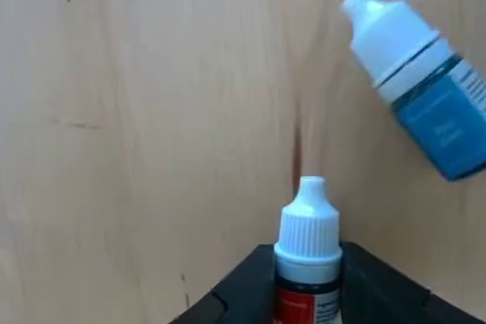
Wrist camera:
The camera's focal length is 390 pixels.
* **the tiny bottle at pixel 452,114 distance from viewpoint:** 3.4 in
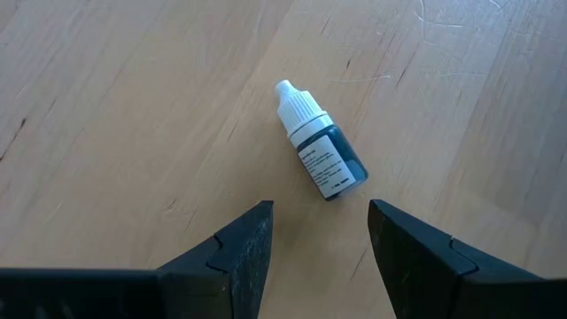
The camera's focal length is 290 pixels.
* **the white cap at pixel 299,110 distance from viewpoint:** 4.4 in
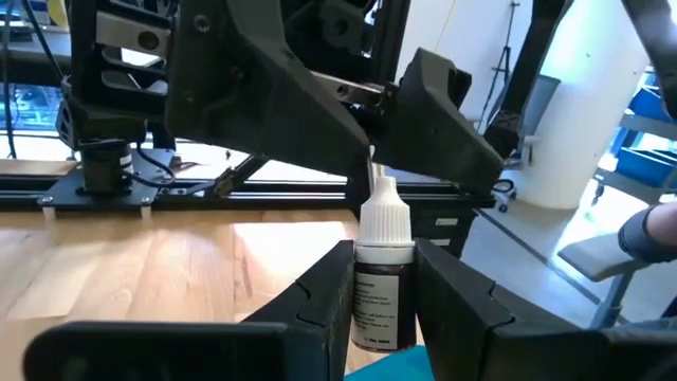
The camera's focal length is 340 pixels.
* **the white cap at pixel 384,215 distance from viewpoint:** 3.9 in
